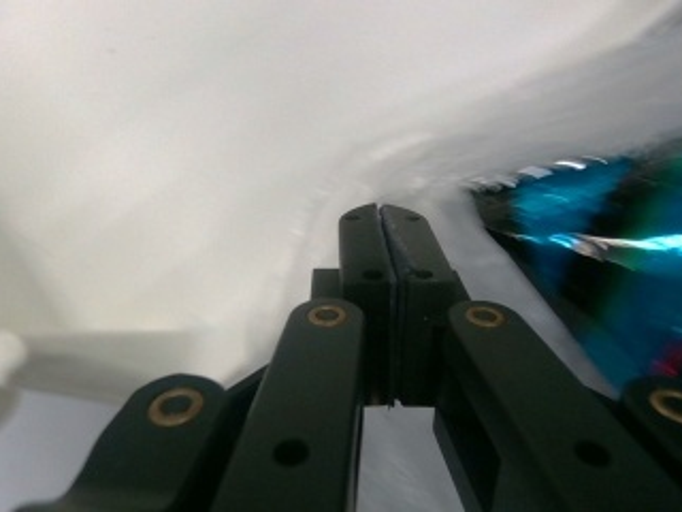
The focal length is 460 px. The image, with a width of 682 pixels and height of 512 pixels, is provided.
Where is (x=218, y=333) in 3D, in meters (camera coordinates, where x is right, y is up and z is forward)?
(-0.041, -0.026, 0.155)

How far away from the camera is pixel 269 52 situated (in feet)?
0.60

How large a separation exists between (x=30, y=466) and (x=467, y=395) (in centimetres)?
15.2

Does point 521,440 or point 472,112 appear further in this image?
point 472,112

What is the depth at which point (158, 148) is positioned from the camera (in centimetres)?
17.5

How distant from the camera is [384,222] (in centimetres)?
11.8

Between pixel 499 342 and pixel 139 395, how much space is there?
0.05 meters

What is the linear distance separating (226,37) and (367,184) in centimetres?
8.6

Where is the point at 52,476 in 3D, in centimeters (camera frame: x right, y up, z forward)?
(-9.2, -7.0, 14.8)

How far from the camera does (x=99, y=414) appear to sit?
15.3 centimetres

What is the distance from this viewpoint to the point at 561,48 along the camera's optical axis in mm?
178

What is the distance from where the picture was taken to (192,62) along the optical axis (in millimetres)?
185

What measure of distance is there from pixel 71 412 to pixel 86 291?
0.04 metres

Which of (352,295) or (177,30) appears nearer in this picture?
(352,295)

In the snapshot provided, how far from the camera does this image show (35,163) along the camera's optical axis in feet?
0.58

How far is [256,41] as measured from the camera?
186 mm

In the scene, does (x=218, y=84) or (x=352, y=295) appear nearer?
(x=352, y=295)

